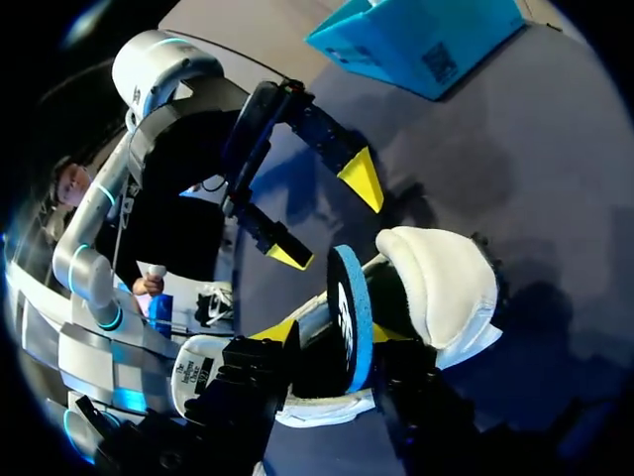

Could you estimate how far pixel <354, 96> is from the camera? 33.7 cm
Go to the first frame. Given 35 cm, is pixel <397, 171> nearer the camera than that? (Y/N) Y
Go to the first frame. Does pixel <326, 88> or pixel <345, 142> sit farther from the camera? pixel <326, 88>
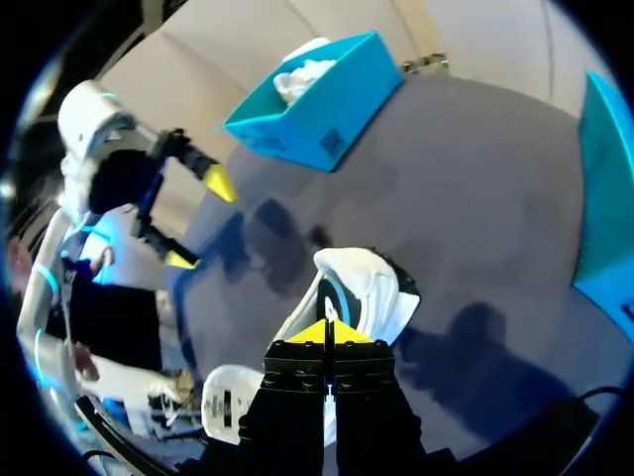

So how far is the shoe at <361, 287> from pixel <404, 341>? 11.6 cm
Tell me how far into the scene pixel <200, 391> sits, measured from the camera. 36.3 cm
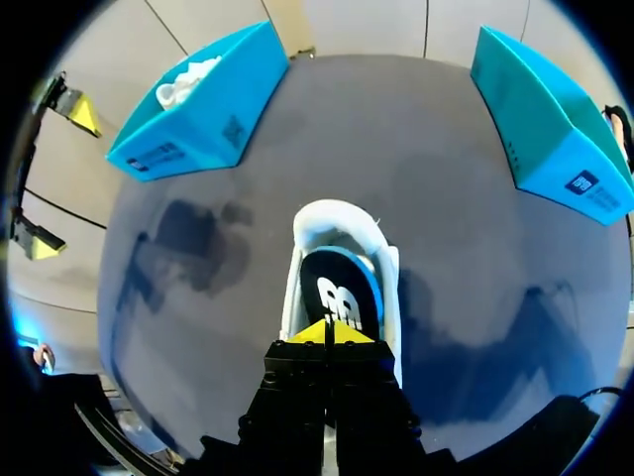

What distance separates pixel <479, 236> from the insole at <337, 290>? 18.6 cm
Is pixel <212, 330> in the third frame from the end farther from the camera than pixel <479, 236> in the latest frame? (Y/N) Y
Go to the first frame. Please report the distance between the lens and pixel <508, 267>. 11.5 cm
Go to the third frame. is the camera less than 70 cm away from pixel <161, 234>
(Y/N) Y
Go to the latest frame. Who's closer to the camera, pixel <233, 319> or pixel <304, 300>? pixel <304, 300>
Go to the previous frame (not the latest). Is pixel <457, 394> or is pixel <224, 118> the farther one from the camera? pixel <224, 118>
